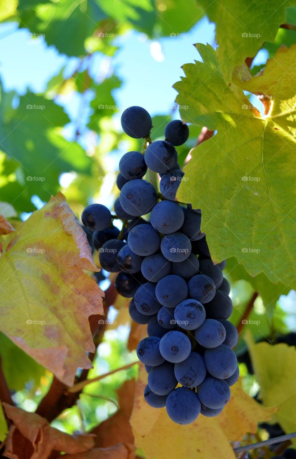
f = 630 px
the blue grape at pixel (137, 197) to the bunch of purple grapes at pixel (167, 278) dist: 4 centimetres.
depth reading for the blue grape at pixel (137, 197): 27 centimetres.
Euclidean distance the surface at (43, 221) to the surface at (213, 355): 10 centimetres.
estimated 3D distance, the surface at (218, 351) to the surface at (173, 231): 5 centimetres.
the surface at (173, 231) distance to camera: 27 centimetres.
